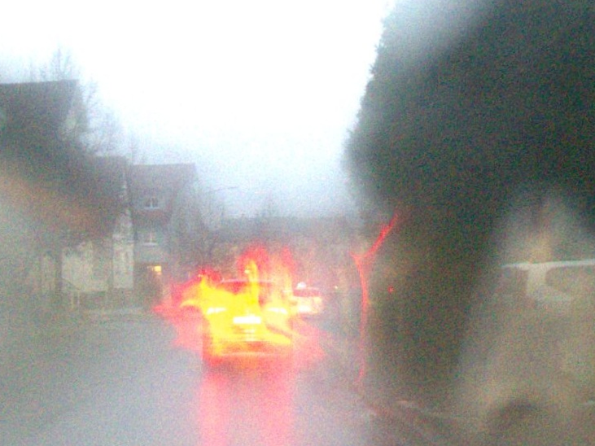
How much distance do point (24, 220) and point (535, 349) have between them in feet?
144

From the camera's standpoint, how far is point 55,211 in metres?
52.4

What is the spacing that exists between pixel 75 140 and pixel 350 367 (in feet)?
106

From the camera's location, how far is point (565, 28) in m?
21.6

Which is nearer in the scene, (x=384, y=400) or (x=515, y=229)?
(x=384, y=400)

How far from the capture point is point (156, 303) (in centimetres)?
6455

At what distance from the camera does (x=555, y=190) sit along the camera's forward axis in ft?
71.7

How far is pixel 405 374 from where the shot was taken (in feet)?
67.8

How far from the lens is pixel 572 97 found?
21.7 metres

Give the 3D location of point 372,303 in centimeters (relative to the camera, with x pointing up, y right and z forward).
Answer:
(-397, 384, 6815)

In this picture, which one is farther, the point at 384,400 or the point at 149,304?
the point at 149,304

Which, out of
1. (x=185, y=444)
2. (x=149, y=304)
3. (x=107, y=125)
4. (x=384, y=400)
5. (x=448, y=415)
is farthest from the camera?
(x=149, y=304)

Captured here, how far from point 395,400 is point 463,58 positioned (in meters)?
7.70

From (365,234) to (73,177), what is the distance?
16.9 metres

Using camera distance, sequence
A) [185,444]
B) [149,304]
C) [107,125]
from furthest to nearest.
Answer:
[149,304], [107,125], [185,444]

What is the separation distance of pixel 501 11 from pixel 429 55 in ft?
4.91

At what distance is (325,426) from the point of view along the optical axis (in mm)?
13185

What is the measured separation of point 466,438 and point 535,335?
7.37m

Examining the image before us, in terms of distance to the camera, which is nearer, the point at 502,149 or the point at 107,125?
the point at 502,149

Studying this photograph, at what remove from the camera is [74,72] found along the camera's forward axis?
171 ft

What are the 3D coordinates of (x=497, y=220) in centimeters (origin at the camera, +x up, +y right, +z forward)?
(3, 391, 2601)

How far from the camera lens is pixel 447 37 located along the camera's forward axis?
72.2ft

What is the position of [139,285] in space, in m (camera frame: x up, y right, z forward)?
(-2.94, -7.76, 64.36)
